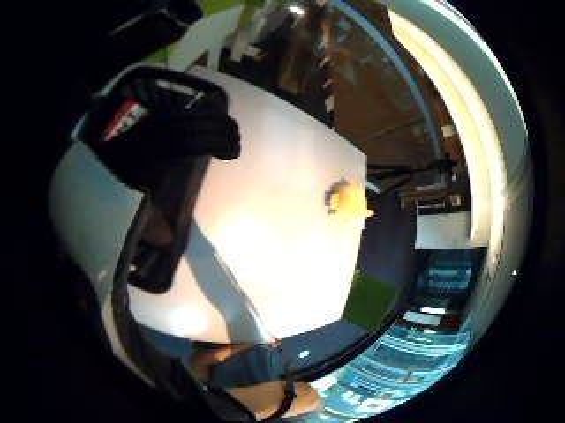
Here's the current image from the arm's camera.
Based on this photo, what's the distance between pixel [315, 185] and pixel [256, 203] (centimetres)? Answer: about 18.4 cm
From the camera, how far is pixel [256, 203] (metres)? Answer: about 0.306 m
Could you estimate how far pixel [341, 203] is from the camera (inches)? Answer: about 15.4 in
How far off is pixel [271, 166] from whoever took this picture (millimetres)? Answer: about 328 mm
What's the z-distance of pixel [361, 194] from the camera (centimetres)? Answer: about 38.6 cm
